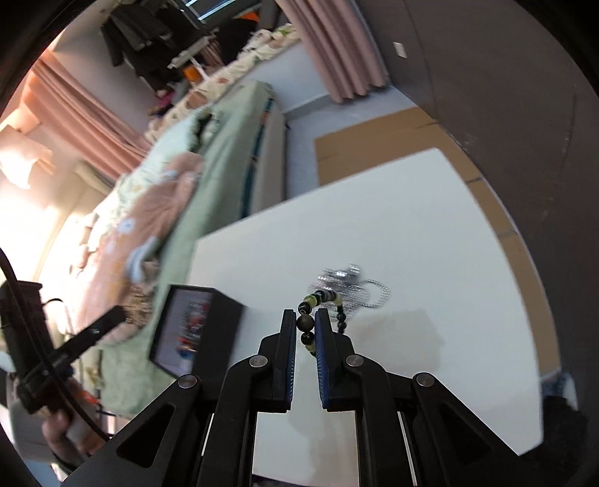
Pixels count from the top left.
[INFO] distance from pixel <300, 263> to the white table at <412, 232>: 13.3 cm
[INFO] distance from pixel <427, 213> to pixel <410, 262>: 6.2 cm
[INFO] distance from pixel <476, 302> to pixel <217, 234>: 39.0 cm
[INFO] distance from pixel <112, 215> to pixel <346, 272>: 138.2 cm
